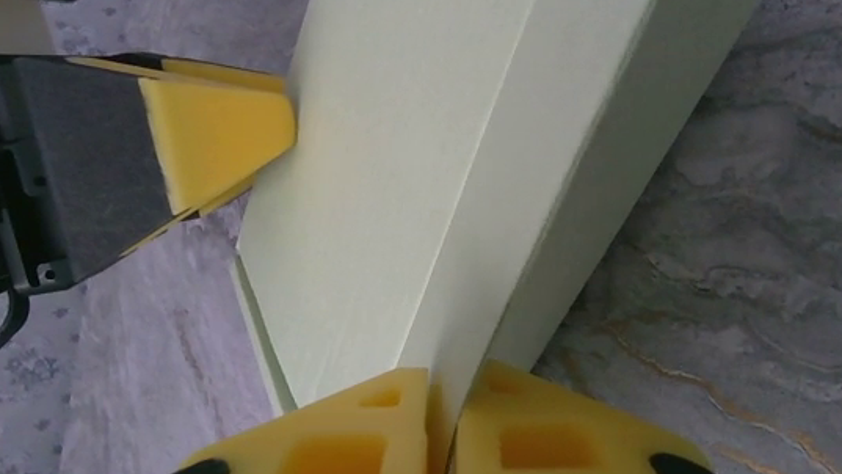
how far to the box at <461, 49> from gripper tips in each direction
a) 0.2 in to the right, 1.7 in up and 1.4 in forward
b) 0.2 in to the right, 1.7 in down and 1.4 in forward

a) 0.2 in to the right, 1.7 in up and 1.4 in forward

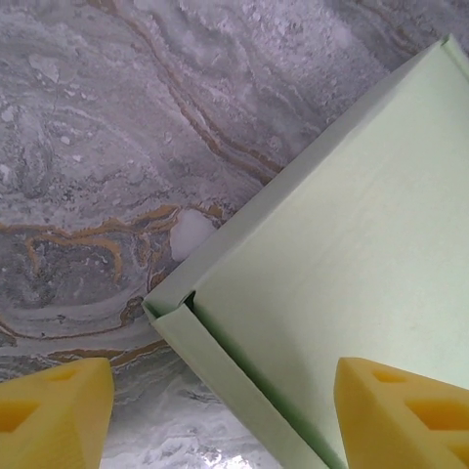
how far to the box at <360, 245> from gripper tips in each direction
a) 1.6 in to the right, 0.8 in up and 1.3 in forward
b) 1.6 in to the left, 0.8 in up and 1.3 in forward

a) 1.6 in to the right, 0.8 in up and 1.3 in forward

